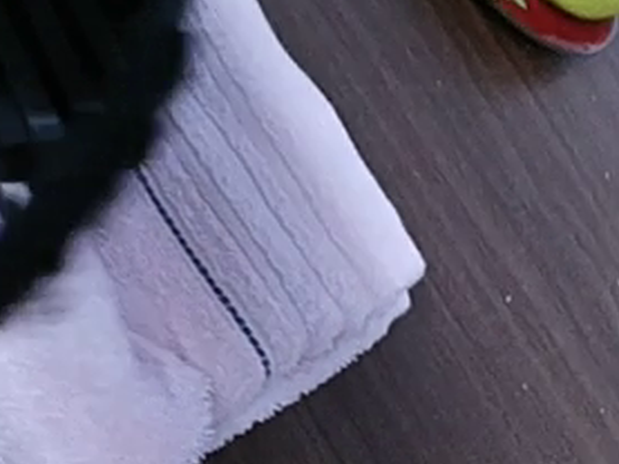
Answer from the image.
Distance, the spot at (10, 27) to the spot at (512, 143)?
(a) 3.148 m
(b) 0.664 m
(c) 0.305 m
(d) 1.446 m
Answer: c
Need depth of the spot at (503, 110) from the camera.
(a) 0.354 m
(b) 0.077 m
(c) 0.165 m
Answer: a
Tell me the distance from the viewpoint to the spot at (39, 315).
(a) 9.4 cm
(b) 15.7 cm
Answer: b
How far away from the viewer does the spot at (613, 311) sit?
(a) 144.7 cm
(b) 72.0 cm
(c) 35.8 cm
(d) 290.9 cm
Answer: c
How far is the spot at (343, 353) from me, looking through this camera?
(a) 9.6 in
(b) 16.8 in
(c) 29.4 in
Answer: a
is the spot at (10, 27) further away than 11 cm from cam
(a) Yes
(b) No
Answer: b
